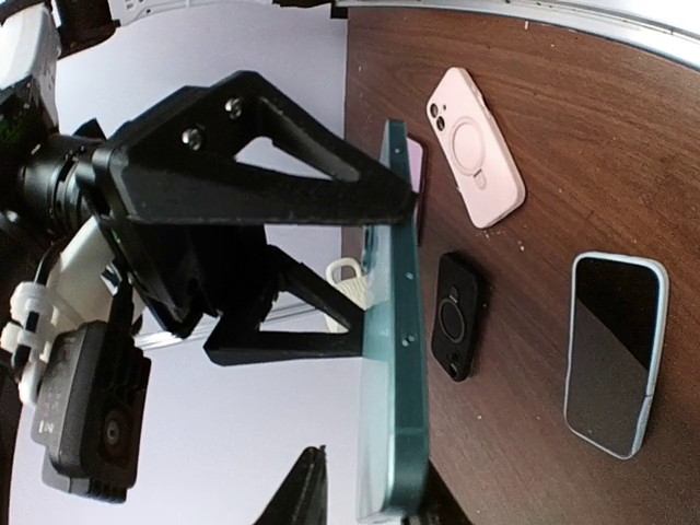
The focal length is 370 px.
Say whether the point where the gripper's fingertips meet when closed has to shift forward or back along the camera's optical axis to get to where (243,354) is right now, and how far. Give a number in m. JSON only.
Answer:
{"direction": "forward", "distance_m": 0.060}

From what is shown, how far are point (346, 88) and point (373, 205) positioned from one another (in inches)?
23.55

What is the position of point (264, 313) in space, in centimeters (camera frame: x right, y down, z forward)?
(-4.5, 1.9, 16.9)

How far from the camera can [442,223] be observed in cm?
42.1

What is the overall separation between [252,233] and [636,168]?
0.230 m

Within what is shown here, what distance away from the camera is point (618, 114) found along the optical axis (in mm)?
181

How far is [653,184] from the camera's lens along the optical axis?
17.1cm

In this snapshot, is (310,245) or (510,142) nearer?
(510,142)

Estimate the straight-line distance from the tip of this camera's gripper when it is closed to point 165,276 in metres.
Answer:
0.090

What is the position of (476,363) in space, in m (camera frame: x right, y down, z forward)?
(0.135, 0.105, 0.406)

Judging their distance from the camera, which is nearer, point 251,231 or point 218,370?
point 251,231

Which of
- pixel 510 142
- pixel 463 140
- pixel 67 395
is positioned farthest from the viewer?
pixel 463 140

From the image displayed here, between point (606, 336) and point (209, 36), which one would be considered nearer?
point (606, 336)

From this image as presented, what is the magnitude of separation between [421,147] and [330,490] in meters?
0.624

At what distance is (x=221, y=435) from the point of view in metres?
0.709

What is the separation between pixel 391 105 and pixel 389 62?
0.061m

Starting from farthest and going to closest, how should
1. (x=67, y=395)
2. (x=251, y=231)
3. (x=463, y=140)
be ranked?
(x=463, y=140) → (x=251, y=231) → (x=67, y=395)

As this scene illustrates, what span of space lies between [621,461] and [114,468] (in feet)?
1.066

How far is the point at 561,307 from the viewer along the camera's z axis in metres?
0.269

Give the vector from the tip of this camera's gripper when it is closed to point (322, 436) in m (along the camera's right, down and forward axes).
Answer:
(-0.081, 0.291, 0.628)

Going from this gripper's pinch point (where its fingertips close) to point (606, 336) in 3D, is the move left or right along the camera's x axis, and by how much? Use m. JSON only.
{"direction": "right", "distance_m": 0.171}

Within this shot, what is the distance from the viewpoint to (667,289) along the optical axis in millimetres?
171

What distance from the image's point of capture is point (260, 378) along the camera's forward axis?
0.833 metres

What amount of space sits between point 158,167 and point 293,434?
29.34 inches

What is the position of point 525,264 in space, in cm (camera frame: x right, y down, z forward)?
(14.5, -0.8, 30.2)

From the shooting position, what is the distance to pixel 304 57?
609 mm

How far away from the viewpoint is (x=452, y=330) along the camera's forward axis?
42.2 centimetres
